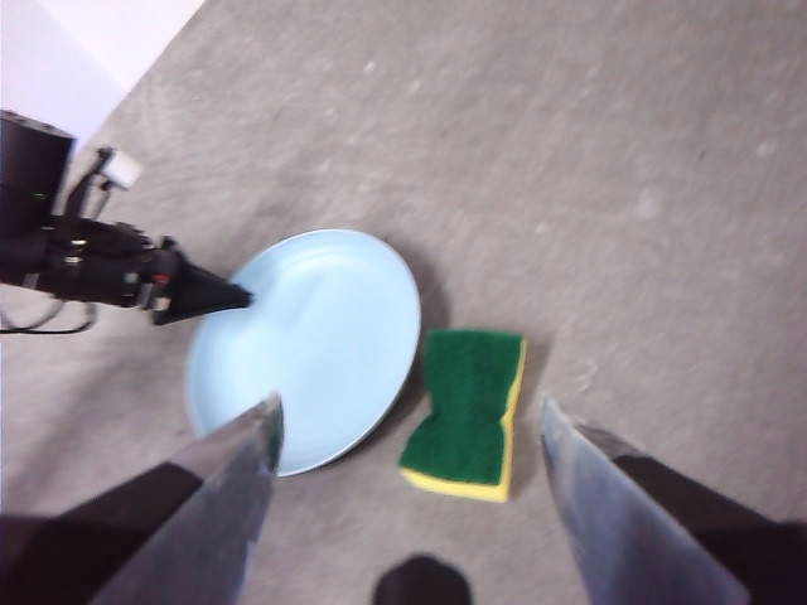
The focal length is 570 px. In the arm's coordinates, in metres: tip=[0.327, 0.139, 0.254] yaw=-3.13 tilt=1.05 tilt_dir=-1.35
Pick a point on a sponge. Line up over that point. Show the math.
Sponge: pixel (458, 454)
Going straight down, the gripper lands at: (554, 593)
Error right in the image ≈ -0.042 m
Error up in the image ≈ 0.071 m
Image right, in the arm's axes = (cos(yaw), sin(yaw)) = (cos(-3.13), sin(-3.13)) = (-1.000, -0.012)
Image up, in the arm's axes = (-sin(yaw), cos(yaw)) = (0.012, -1.000)
Move = error right × image right + error up × image up = -0.042 × (-1.000, -0.012) + 0.071 × (0.012, -1.000) = (0.043, -0.070) m
New position = tip + move = (0.327, 0.139) + (0.043, -0.070) = (0.370, 0.069) m
Distance to move = √(0.043² + (-0.070)²) = 0.082 m
Lined up before moving (within 0.02 m)? 0.082 ≥ 0.02, so no
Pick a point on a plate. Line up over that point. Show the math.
Plate: pixel (325, 334)
Going straight down, the gripper lands at: (554, 593)
Error right in the image ≈ -0.153 m
Error up in the image ≈ 0.194 m
Image right, in the arm's axes = (cos(yaw), sin(yaw)) = (cos(-3.13), sin(-3.13)) = (-1.000, -0.012)
Image up, in the arm's axes = (-sin(yaw), cos(yaw)) = (0.012, -1.000)
Move = error right × image right + error up × image up = -0.153 × (-1.000, -0.012) + 0.194 × (0.012, -1.000) = (0.155, -0.192) m
New position = tip + move = (0.327, 0.139) + (0.155, -0.192) = (0.482, -0.053) m
Distance to move = √(0.155² + (-0.192)²) = 0.247 m
Lined up before moving (within 0.02 m)? 0.247 ≥ 0.02, so no
